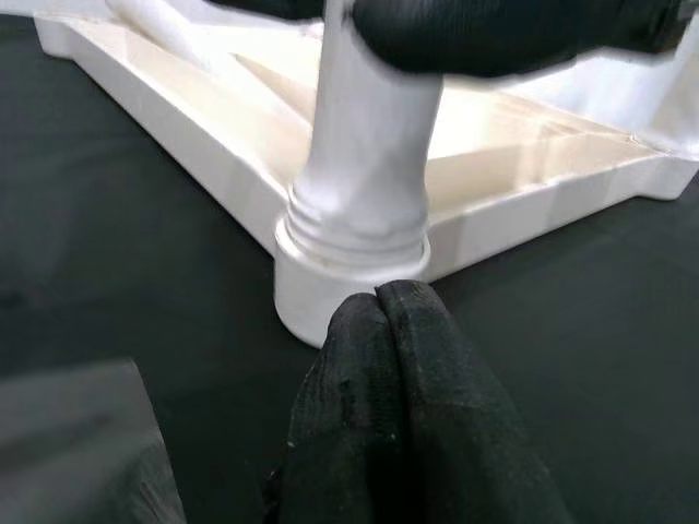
From where the picture was taken, the point at (57,371) is about 127 millimetres away.
The image puts the point at (367,361) at a depth of 66 millimetres.
The actual distance between the point at (57,371) and the point at (352,75) is close to 117 millimetres.
The point at (601,443) lies at roughly 149 millimetres from the camera.
The distance from the camera to the point at (597,381) exceeds that to the point at (305,299) by 30 millimetres.
Along the camera's viewing axis, the point at (352,75) is 113 millimetres out.
